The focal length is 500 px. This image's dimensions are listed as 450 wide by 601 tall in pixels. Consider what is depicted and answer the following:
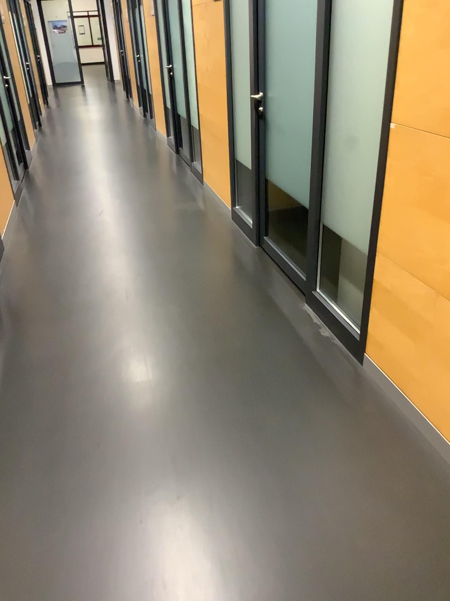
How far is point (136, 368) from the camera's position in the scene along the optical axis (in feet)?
7.74

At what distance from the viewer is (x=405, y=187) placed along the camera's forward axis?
1746 mm

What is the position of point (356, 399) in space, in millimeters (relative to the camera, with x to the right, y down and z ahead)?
(556, 441, 2090)

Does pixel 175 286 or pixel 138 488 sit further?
pixel 175 286

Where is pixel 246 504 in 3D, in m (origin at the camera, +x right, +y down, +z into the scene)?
(0.07, 0.70, 1.66)

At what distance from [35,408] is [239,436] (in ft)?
2.93

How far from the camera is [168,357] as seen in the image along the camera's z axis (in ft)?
7.98

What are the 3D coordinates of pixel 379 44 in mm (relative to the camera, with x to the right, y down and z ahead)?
(552, -883, 1764)

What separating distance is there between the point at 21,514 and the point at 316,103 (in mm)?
2083

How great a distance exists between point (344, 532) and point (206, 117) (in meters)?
3.69

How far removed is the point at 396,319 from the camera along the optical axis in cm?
196

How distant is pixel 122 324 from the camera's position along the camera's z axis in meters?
2.72

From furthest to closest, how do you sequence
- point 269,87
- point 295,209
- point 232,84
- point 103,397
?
point 295,209
point 232,84
point 269,87
point 103,397

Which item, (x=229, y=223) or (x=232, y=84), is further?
(x=229, y=223)

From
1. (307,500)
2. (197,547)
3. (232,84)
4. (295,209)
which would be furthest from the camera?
(295,209)

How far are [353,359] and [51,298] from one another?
1821 mm

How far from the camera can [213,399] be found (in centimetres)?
215

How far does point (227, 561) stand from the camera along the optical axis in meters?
1.48

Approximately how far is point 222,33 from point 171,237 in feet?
5.07

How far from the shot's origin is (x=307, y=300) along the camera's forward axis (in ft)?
9.31

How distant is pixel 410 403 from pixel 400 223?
2.34ft

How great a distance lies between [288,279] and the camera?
10.1 ft

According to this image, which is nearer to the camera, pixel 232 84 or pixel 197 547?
pixel 197 547
